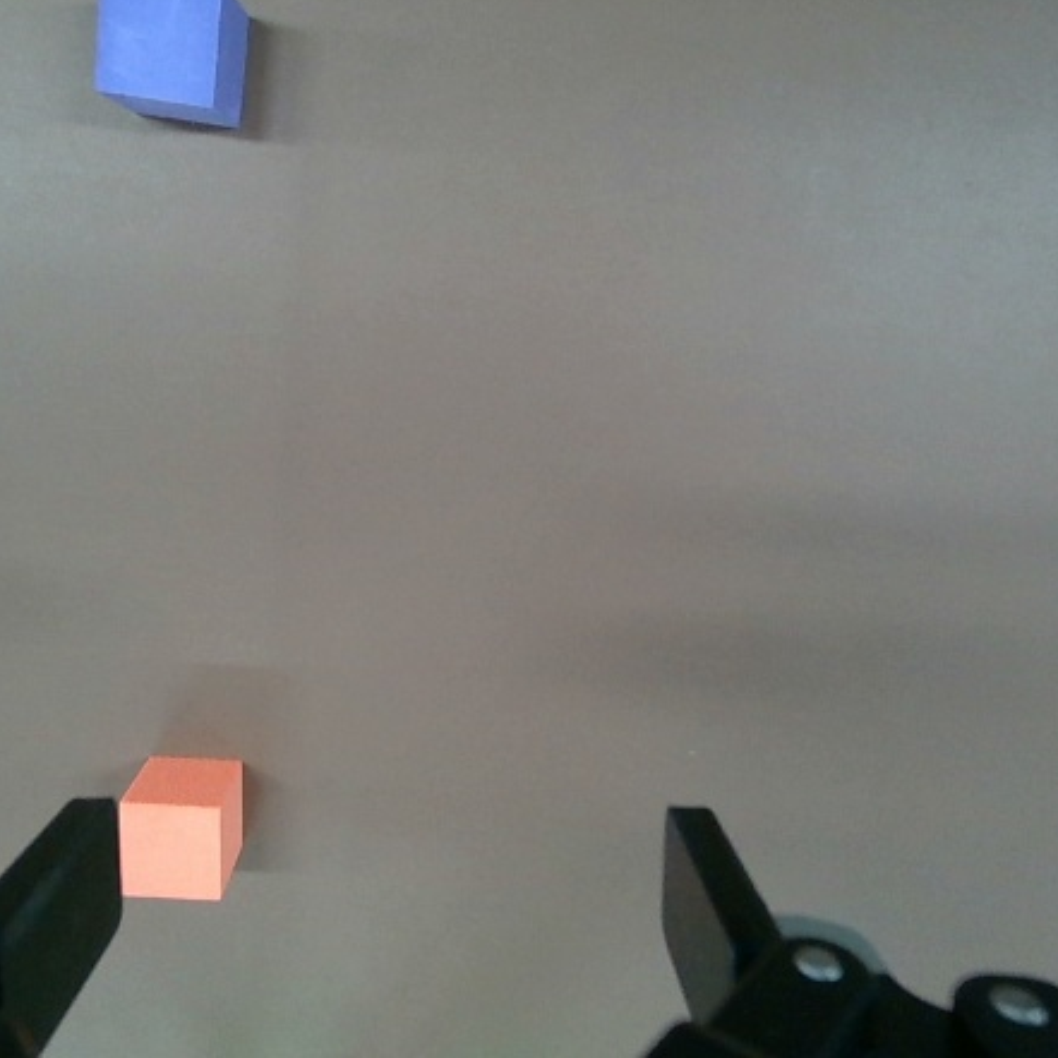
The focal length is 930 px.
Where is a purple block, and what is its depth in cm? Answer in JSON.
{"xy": [171, 44], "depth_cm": 45.8}
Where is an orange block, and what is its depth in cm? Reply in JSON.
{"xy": [183, 828], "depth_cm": 54.5}
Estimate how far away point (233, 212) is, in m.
0.529
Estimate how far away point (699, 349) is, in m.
0.549
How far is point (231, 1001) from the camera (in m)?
0.637
